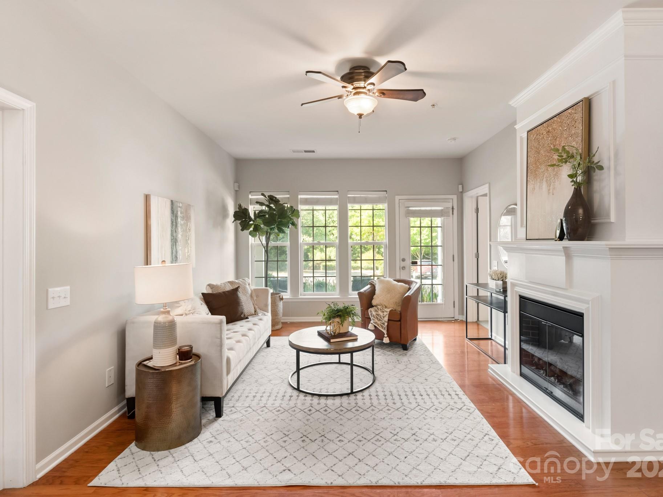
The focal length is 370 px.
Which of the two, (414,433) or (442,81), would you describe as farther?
(442,81)

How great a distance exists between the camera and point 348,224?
6255mm

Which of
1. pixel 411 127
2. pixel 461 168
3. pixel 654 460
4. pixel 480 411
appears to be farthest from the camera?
pixel 461 168

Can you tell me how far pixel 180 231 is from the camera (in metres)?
3.96

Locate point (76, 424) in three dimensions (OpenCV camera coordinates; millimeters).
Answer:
(-1648, 1140, 2465)

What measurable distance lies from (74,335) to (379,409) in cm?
219

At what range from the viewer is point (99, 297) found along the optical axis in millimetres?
2703

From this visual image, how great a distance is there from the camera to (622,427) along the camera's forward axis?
2.22 m

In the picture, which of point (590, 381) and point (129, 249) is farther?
point (129, 249)

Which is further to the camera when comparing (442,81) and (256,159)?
(256,159)

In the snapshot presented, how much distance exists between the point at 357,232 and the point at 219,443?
4295 millimetres

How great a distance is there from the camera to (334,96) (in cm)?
302

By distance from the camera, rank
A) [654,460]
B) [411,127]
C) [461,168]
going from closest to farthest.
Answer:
[654,460] < [411,127] < [461,168]

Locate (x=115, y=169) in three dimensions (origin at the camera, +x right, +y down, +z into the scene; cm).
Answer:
(-165, -61, 291)

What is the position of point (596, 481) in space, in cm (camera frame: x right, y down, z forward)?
(146, 129, 200)

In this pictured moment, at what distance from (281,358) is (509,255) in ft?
8.74

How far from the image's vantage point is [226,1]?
2.18m

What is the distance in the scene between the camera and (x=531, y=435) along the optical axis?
2481 mm

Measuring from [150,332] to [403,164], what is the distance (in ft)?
15.3

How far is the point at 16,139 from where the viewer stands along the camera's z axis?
2059mm

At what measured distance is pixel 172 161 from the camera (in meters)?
3.88

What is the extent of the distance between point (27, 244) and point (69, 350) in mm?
739

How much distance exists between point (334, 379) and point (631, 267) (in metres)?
2.52
